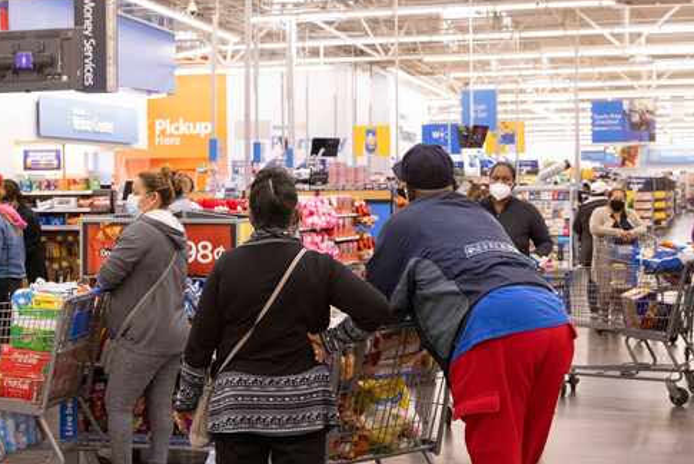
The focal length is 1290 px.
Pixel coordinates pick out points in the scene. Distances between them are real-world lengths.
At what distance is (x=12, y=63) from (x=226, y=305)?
12020mm

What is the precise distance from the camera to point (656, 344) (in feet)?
42.4

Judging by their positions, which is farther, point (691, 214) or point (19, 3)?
point (691, 214)

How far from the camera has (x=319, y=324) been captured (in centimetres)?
435

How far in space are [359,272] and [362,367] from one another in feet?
12.8

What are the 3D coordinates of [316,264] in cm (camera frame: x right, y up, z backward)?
(-10, -11, -431)

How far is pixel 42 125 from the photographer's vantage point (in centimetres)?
2389

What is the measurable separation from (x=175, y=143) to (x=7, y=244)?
2302 cm

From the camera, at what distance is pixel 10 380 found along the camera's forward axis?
20.1 feet

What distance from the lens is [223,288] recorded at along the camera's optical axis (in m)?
4.27

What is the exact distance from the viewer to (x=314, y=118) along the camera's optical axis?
3683cm

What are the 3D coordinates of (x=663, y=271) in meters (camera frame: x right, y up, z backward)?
(2.32, -0.29, -9.68)

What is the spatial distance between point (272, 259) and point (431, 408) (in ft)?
4.17

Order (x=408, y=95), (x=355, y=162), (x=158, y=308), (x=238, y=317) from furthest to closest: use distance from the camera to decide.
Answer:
(x=408, y=95) → (x=355, y=162) → (x=158, y=308) → (x=238, y=317)

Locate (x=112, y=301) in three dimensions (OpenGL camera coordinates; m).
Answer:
(-1.14, -0.34, -6.21)

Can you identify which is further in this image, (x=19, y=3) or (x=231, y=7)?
(x=231, y=7)

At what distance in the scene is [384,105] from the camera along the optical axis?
40.9 meters

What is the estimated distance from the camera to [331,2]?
2966cm

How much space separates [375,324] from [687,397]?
5.45m

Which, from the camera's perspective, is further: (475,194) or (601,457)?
(475,194)

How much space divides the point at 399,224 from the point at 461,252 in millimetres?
261

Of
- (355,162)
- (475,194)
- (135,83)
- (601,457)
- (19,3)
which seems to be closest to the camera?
(601,457)

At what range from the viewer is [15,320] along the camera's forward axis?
621 centimetres
